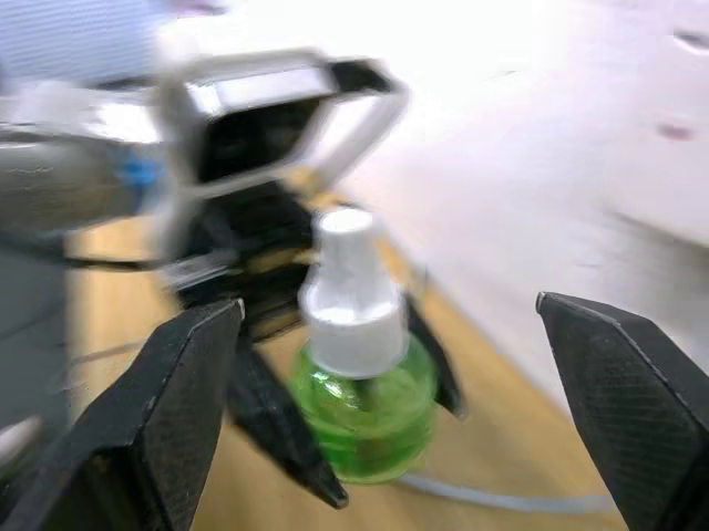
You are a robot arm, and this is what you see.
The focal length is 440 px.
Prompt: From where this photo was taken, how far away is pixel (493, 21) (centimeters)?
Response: Around 24.8 cm.

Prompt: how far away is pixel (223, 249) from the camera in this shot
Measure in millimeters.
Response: Looks like 149 mm.

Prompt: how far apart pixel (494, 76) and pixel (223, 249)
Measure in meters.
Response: It's about 0.204 m.

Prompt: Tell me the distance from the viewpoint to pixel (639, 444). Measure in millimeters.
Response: About 67 mm.

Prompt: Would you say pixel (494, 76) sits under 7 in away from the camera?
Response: no

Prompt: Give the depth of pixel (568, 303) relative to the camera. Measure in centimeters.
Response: Looks like 9.4 cm.

